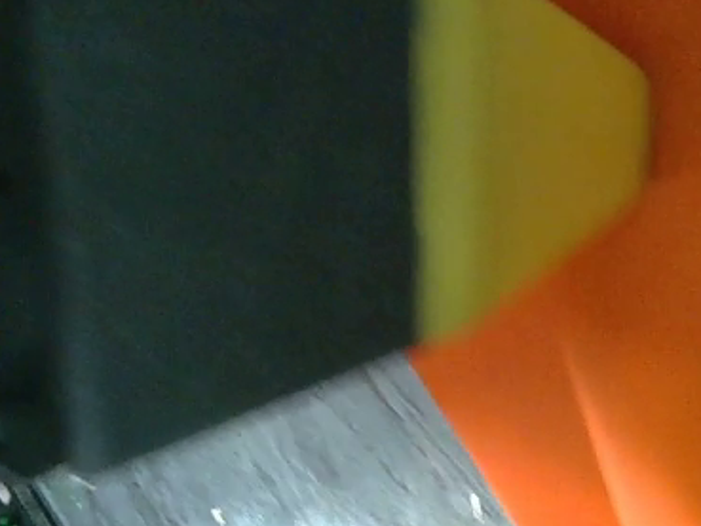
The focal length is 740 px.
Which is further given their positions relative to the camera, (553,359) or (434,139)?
(553,359)

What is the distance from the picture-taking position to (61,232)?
0.065m

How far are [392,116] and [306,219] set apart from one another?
0.011 metres

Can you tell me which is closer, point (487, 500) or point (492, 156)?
point (492, 156)

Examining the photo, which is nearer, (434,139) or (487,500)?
(434,139)

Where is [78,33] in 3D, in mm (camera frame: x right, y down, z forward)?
(-21, -18, 62)

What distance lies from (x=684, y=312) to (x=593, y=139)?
0.087ft

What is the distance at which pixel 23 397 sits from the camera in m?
0.076

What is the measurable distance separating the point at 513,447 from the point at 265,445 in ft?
0.271

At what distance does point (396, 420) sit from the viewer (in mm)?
138

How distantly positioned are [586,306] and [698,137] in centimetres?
2.7

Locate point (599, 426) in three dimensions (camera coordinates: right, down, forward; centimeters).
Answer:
(3.5, 2.3, 10.0)

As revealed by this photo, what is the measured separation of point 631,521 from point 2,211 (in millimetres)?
86

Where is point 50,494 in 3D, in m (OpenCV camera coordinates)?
(-0.140, 0.109, 0.361)

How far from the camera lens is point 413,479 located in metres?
0.137

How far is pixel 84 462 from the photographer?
7.1 cm

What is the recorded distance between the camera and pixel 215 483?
0.208m

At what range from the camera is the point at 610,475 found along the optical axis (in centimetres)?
10.0

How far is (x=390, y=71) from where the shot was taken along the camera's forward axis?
6.3cm

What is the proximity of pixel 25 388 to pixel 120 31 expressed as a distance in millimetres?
37

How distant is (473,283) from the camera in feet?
0.221
